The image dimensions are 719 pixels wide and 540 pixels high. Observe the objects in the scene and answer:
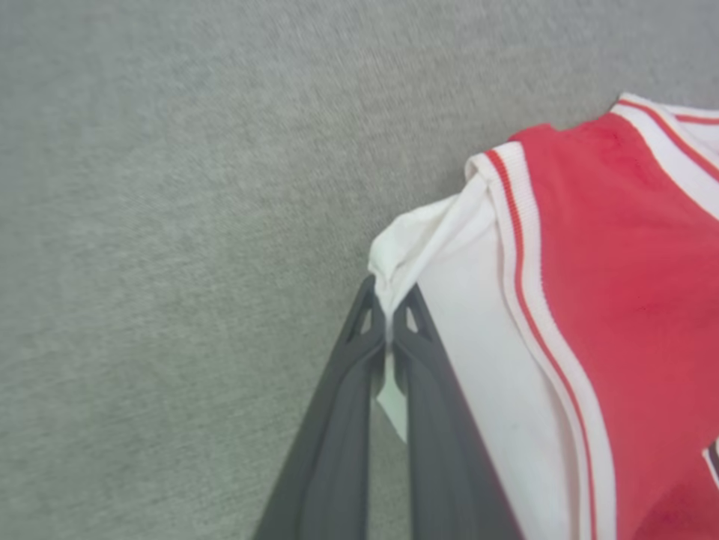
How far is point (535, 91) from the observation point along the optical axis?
0.462 ft

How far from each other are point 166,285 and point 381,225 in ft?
0.25

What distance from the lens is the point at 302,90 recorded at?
14.0 centimetres

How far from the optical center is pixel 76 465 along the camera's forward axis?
4.95 inches

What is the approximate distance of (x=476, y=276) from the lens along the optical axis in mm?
126

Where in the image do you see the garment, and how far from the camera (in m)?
(676, 300), 0.126 m

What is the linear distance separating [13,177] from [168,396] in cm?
9.5

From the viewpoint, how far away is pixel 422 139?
0.451 feet

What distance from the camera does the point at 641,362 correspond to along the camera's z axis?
0.12 meters

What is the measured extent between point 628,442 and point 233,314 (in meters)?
0.15

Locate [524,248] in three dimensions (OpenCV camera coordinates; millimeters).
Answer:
(58, -8, 124)

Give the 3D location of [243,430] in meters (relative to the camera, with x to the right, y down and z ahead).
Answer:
(-0.038, 0.053, 0.127)

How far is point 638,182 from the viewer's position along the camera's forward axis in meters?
0.13

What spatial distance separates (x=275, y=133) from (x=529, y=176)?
0.308 ft

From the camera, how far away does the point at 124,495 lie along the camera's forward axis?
125mm
